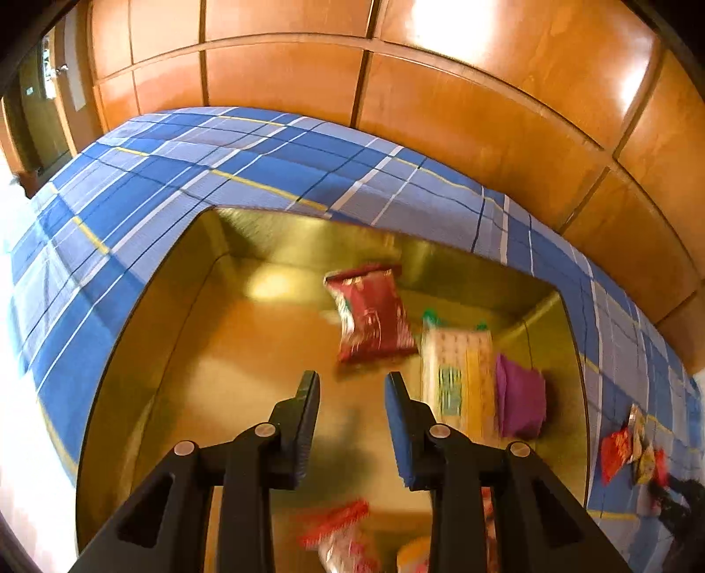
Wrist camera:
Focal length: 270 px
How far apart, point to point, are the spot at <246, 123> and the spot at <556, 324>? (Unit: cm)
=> 48.8
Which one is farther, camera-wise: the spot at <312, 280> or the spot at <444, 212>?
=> spot at <444, 212>
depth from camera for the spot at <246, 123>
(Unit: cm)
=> 34.4
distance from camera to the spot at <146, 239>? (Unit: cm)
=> 19.9
